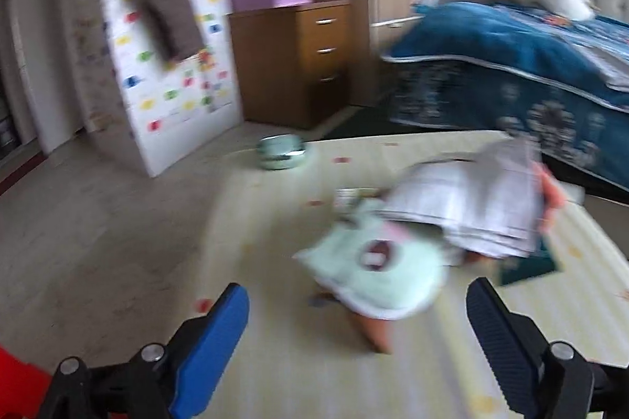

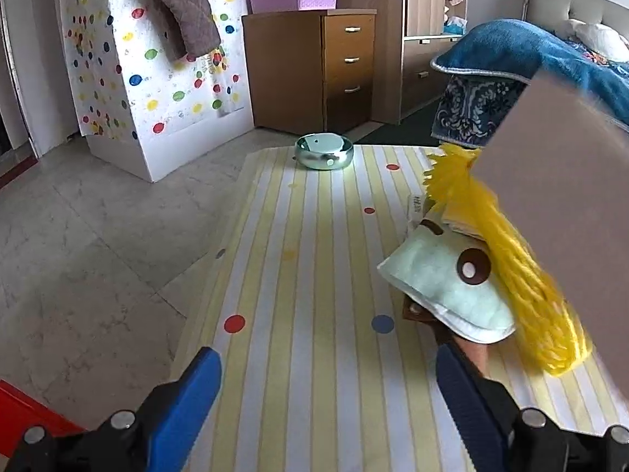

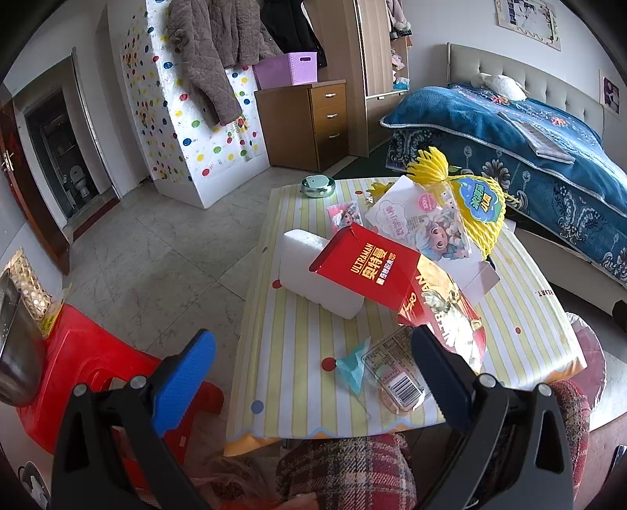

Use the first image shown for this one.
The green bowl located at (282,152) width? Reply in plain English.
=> I'd estimate 6.6 centimetres.
